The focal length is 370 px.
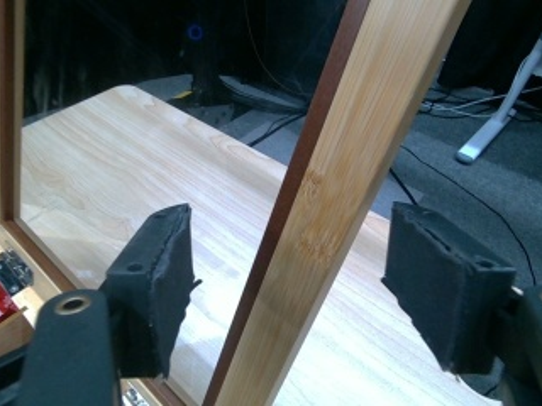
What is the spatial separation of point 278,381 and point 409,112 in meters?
0.10

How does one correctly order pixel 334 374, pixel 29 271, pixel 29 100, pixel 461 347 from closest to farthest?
1. pixel 461 347
2. pixel 29 100
3. pixel 29 271
4. pixel 334 374

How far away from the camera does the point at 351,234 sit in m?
0.10

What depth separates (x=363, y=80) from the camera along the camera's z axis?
0.09 m

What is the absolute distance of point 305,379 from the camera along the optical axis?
26.4 cm

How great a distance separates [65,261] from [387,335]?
0.24m

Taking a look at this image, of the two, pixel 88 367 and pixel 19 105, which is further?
pixel 19 105

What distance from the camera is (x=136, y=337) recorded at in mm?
74

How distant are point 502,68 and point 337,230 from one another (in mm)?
2108

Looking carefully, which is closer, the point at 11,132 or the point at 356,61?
the point at 356,61

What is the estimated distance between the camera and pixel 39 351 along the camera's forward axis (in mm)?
56

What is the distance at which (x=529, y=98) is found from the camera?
1751 mm

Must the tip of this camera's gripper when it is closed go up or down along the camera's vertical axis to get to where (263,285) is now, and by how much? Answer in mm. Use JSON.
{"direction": "down", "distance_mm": 20}

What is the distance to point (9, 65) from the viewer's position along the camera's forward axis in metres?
0.19

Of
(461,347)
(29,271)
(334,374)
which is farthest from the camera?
(334,374)

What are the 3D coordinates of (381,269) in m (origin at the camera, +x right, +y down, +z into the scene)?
(0.099, 0.060, 0.333)

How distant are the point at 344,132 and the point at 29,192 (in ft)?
0.71

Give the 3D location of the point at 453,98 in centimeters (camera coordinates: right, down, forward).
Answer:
(89.6, -51.3, 183.5)

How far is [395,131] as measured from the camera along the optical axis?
0.290 ft

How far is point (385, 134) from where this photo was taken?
89 millimetres

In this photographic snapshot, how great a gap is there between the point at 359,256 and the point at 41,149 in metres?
0.27

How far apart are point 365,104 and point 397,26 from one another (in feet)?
0.06

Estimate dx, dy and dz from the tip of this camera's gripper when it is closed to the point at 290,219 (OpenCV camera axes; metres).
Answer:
(0.001, -0.002, -0.005)

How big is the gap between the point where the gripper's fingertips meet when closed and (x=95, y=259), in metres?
0.14

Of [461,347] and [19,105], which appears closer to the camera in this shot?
[461,347]

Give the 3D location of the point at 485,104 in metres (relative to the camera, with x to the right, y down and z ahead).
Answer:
(1.030, -0.477, 1.796)

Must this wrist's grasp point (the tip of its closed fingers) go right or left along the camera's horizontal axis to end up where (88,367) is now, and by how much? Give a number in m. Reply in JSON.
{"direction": "left", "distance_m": 0.032}
